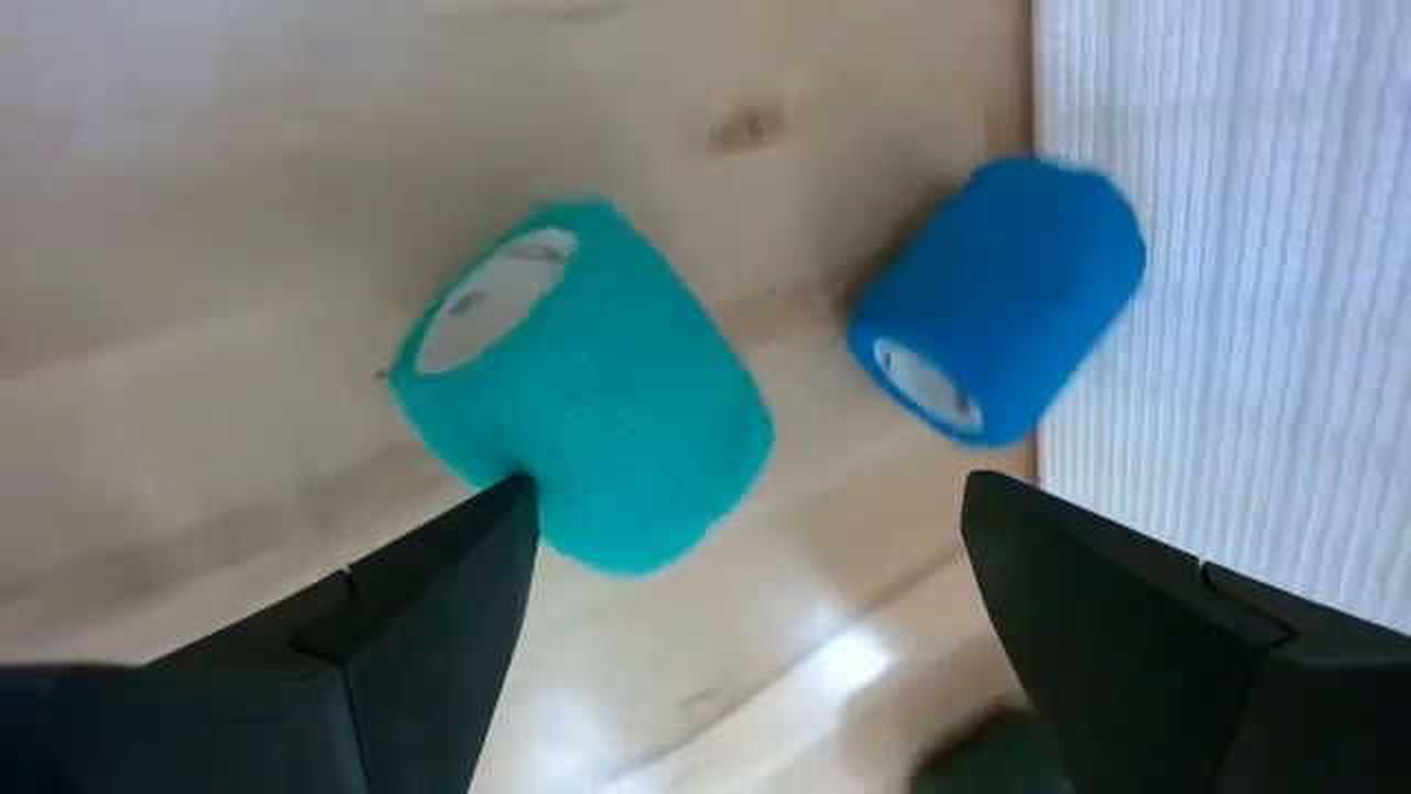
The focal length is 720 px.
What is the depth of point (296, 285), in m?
0.12
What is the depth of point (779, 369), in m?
0.17
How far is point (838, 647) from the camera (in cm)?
21.5
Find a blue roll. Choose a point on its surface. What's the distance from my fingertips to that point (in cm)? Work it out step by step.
Where the fingertips would meet: pixel (772, 521), depth ≈ 10.9 cm
Blue roll: pixel (986, 312), depth ≈ 14.6 cm
Forward = object depth - fingertip depth = 14.6 - 10.9 = 3.7 cm
Right of the fingertips ≈ 4.7 cm
Down from the fingertips ≈ -3.6 cm
Total distance = √(forward² + right² + down²) = √(3.7² + 4.7² + (-3.6)²) = 7.0 cm
